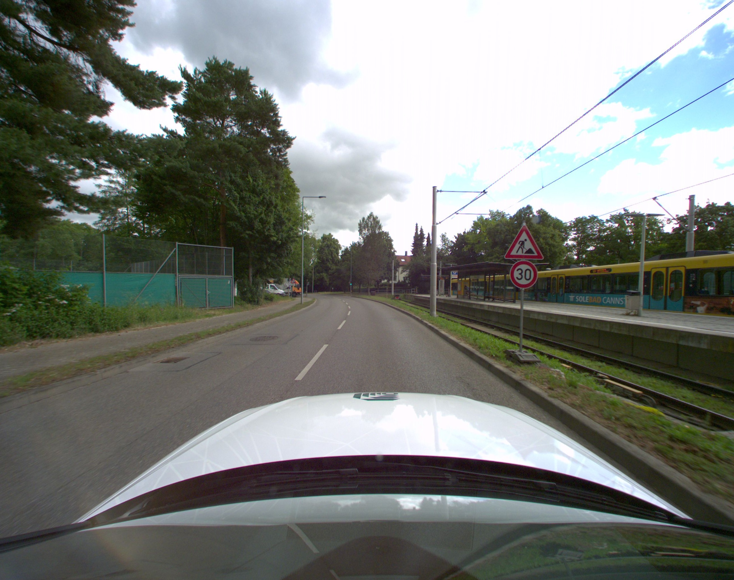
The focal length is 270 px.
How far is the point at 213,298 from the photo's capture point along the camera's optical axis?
17.5m

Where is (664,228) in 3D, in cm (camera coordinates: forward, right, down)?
(5080, 5415, -1091)

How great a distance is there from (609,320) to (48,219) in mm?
17054

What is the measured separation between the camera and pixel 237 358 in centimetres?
627

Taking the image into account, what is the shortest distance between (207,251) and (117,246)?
27975mm

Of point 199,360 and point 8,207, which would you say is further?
point 8,207

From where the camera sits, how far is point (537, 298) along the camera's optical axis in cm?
2263

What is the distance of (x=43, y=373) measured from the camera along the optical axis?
4505 mm

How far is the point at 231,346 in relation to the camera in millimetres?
7619

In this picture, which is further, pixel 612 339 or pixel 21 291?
pixel 612 339

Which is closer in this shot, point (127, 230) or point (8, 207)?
point (8, 207)

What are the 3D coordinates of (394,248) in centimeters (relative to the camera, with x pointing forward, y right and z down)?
(6076, 487, -877)

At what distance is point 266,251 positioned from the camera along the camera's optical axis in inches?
820

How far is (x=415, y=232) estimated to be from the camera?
6626 cm

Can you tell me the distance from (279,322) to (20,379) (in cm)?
893

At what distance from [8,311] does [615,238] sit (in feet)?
250

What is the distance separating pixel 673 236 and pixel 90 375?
6977 cm

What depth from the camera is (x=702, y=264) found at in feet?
38.3

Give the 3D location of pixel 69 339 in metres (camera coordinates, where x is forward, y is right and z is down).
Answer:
(7.36, -8.11, 1.35)

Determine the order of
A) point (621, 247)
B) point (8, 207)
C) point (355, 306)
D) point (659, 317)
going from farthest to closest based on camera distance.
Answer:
point (621, 247), point (355, 306), point (659, 317), point (8, 207)

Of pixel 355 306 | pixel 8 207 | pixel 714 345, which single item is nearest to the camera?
pixel 714 345

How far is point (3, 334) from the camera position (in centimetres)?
640

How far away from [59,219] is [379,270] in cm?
4301
